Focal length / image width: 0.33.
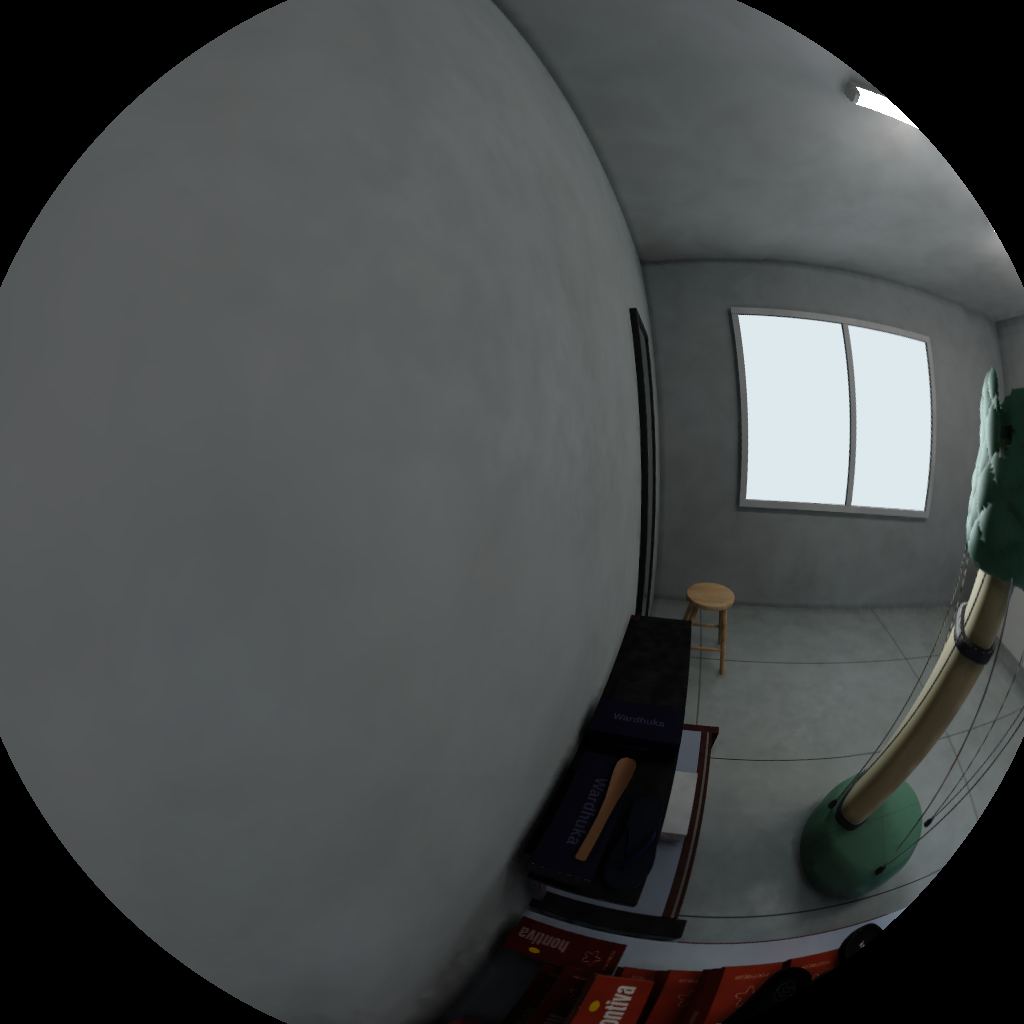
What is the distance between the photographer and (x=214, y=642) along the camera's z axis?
85mm

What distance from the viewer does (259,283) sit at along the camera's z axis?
0.288 ft

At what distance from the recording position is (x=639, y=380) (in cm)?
105.8

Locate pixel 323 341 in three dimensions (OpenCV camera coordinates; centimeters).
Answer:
(-8.6, -7.8, 12.3)

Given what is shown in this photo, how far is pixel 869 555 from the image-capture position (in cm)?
151.8

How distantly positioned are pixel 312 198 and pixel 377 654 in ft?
0.80

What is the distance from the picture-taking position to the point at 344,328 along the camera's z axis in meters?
0.13

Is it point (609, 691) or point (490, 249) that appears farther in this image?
point (609, 691)

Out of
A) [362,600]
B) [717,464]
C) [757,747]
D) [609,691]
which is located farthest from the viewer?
[717,464]

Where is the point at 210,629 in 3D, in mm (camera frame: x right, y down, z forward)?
(-113, 44, 85)

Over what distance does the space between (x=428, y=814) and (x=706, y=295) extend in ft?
8.97

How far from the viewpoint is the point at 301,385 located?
0.12 metres

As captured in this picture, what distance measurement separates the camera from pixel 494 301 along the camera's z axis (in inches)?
9.69

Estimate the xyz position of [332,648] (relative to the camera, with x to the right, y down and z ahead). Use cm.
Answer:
(-8.6, 6.5, 13.7)

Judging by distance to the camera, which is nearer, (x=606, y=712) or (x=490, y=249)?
(x=490, y=249)

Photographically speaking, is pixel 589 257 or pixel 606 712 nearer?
pixel 589 257

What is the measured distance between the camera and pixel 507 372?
0.27 m

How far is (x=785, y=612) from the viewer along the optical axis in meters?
1.91

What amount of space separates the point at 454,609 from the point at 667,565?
2519 millimetres

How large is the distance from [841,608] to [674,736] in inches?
102.93

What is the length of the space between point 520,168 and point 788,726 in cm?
214.7

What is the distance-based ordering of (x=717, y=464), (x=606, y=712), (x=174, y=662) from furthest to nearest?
(x=717, y=464), (x=606, y=712), (x=174, y=662)

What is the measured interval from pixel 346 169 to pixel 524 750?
1.843 feet
